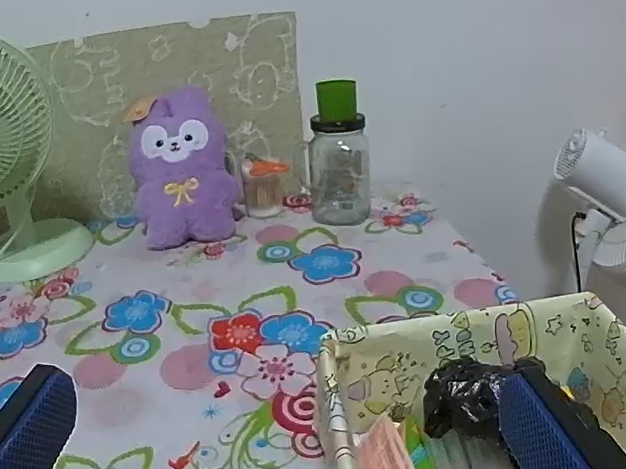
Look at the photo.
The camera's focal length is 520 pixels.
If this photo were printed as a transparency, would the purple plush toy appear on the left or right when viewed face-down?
right
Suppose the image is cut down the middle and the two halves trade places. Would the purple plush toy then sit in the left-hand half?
no
